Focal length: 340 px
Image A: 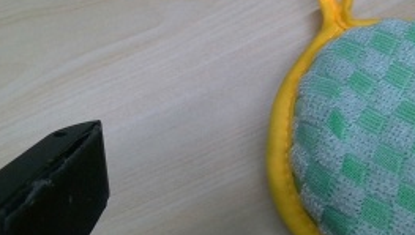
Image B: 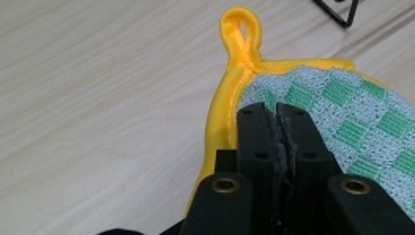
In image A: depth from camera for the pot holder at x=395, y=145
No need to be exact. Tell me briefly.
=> 13 centimetres, roughly.
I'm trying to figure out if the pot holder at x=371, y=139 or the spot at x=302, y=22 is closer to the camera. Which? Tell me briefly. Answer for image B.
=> the pot holder at x=371, y=139
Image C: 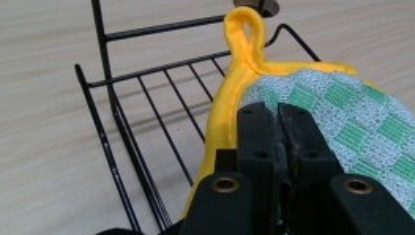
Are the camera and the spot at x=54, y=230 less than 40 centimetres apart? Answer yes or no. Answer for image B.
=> Yes
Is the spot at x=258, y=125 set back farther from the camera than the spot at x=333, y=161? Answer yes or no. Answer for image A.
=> Yes
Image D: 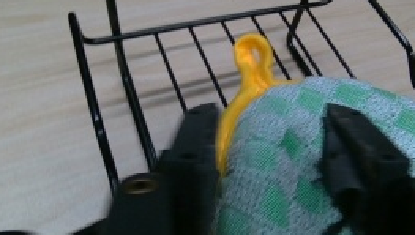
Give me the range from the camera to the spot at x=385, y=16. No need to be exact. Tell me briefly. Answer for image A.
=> Looks like 17 centimetres.
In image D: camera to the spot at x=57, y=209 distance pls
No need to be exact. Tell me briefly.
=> Around 16 centimetres.
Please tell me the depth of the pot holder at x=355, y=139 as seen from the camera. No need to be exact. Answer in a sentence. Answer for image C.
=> The camera is 13 centimetres from the pot holder at x=355, y=139.
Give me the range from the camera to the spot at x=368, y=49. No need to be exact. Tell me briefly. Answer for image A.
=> About 14 centimetres from the camera.
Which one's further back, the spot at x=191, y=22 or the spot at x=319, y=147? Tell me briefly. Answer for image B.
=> The spot at x=191, y=22, I'd say.
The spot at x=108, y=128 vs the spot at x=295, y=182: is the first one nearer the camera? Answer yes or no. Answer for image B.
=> No
